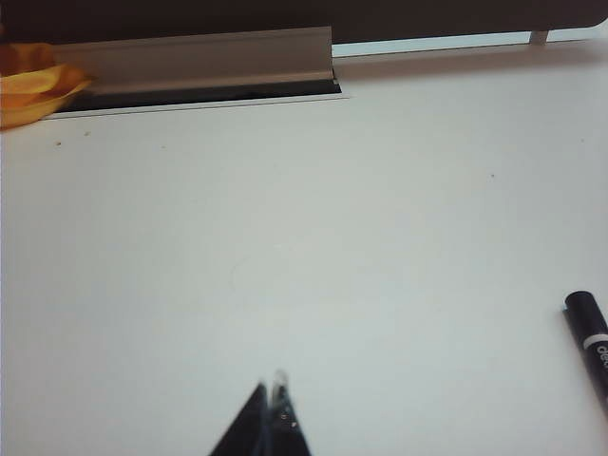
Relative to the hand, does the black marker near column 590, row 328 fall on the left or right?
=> I'd say right.
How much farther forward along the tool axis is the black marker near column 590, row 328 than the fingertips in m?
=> Around 0.109 m forward.
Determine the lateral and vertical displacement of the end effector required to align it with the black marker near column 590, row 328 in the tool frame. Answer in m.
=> It's 0.153 m right and 0.075 m down.
